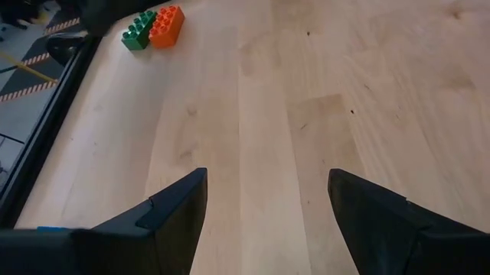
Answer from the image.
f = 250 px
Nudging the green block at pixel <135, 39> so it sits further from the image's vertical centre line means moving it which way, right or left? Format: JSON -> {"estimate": "left"}
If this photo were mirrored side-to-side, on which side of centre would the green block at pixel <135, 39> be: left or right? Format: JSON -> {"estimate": "right"}
